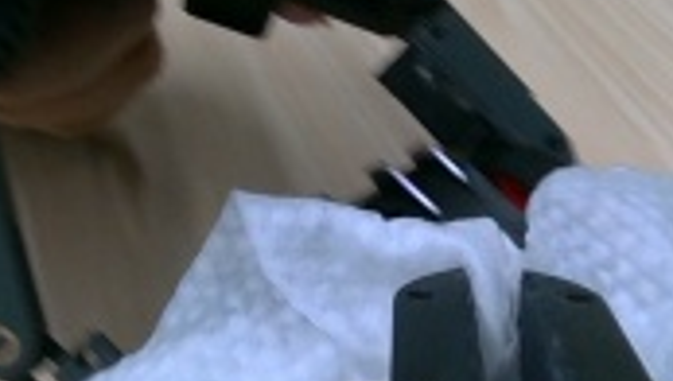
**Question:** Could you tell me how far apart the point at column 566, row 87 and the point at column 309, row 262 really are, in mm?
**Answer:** Approx. 146 mm

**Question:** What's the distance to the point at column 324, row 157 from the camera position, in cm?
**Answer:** Approx. 21.4 cm

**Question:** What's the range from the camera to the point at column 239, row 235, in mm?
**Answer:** Approx. 96 mm

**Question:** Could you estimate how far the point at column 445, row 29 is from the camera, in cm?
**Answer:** Approx. 14.5 cm

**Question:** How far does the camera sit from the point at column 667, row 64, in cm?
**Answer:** Approx. 22.1 cm

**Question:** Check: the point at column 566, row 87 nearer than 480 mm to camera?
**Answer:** Yes

